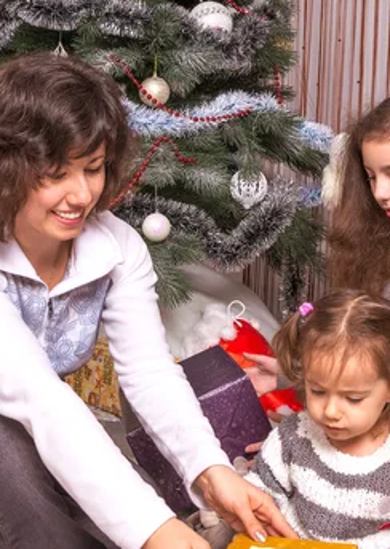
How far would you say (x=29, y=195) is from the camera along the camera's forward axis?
119cm

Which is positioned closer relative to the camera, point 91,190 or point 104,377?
point 91,190

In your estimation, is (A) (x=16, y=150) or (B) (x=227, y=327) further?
(B) (x=227, y=327)

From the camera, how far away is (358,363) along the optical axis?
1149mm

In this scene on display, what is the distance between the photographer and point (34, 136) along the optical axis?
1.15m

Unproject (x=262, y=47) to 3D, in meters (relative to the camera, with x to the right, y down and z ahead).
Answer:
(0.17, -0.56, 2.08)

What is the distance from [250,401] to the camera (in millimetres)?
1557

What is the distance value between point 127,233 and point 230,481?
18.4 inches

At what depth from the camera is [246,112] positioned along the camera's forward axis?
80.6 inches

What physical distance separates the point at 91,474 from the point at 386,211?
810 mm

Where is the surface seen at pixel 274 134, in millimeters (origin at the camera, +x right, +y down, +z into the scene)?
(200, -354, 2138)

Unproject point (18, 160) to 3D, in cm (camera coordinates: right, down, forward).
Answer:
(-24, -15, 116)

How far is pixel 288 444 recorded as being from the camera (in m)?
1.26

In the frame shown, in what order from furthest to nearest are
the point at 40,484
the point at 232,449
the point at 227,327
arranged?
the point at 227,327 → the point at 232,449 → the point at 40,484

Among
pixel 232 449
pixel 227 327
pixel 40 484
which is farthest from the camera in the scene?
pixel 227 327

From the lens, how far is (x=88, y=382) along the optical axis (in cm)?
218

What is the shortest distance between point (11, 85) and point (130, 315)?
0.40m

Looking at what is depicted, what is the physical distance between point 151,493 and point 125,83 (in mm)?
1293

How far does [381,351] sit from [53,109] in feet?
1.83

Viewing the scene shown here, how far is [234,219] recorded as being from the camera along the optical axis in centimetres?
222

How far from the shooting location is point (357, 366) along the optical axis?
1.15 m

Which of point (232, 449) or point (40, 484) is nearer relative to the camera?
point (40, 484)

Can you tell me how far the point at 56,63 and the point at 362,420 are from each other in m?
0.66
